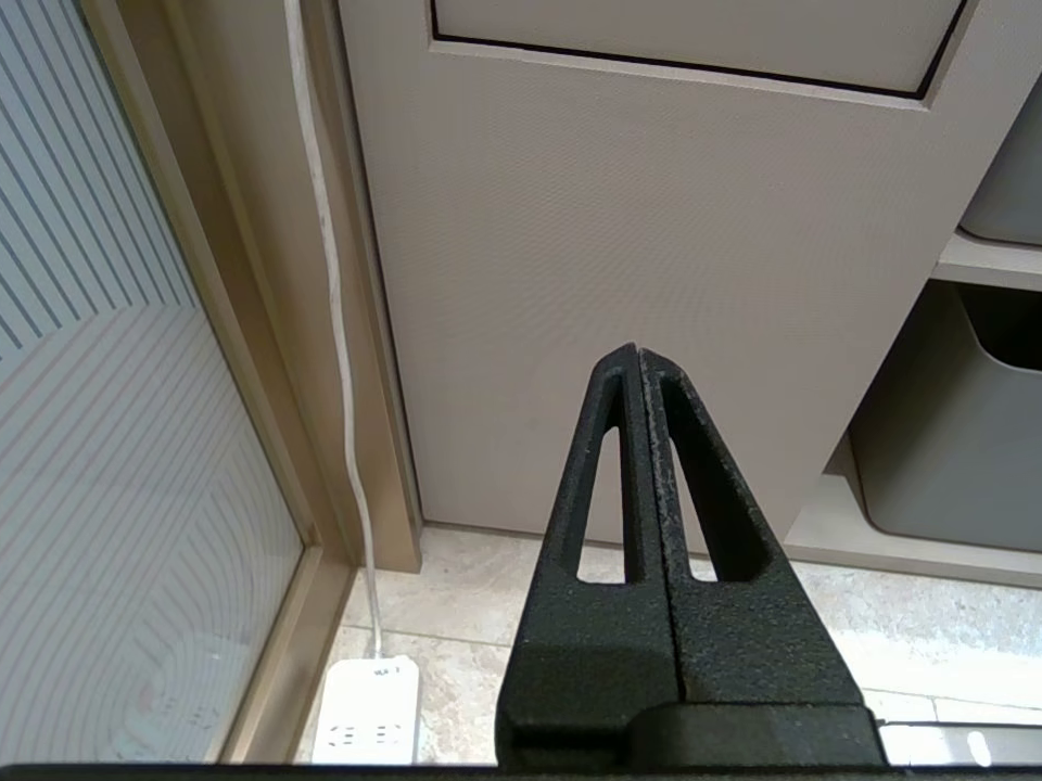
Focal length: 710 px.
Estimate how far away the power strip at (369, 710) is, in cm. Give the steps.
Physical size ≈ 9.6 cm
Edge pixels: (320, 710), (418, 710)
Size in the image = 418 - 320 = 98 px
Depth = focal length * physical size / size in the image = 710 * 9.6 / 98 = 69.6 cm
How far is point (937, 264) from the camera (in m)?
0.527
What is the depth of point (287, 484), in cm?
66.1
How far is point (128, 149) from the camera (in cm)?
38.2
